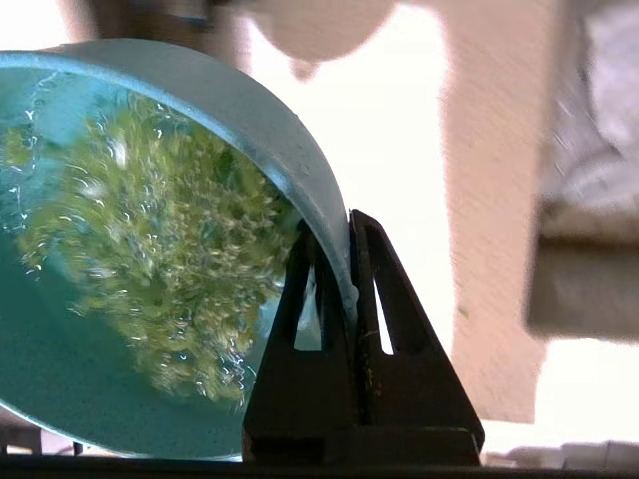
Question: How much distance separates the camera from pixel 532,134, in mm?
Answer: 322 millimeters.

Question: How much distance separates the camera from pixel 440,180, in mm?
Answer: 346 millimeters.

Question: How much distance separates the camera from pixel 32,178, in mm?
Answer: 138 millimeters.

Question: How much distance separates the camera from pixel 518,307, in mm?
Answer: 368 millimeters.

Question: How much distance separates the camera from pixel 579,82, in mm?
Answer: 308 millimeters.

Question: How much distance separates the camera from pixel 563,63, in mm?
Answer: 303 millimeters.

